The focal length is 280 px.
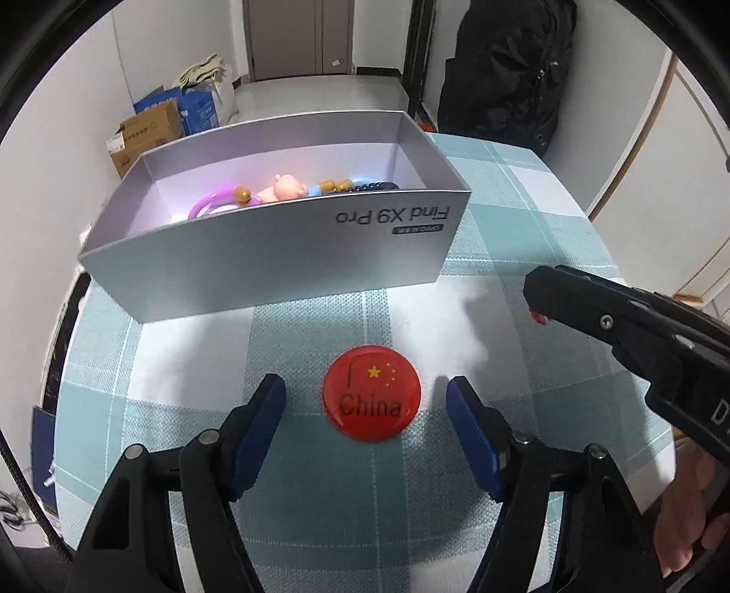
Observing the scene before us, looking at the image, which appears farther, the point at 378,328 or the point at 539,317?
the point at 378,328

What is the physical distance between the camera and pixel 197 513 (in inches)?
1.67

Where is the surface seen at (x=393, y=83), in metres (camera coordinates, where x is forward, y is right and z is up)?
(1.570, 0.215, 1.690)

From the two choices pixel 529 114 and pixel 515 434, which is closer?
pixel 515 434

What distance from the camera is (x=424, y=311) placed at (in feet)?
0.472

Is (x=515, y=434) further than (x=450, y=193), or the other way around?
(x=450, y=193)

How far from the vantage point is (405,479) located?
0.334 feet

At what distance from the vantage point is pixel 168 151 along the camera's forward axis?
0.128 metres

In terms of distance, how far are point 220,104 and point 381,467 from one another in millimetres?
1516

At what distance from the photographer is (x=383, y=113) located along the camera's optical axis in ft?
0.477

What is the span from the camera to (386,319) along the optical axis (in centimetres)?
14.1

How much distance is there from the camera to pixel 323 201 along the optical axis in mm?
94

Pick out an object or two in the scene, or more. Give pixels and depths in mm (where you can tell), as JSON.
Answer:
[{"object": "purple ring", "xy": [205, 205]}, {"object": "grey box", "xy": [283, 256], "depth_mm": 113}, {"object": "red badge", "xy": [372, 399], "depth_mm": 113}]

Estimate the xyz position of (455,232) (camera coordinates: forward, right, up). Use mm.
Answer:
(120, 41, 36)

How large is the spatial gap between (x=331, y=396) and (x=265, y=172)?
149mm

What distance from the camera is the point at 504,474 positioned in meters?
0.059

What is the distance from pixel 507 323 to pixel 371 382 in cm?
8.4
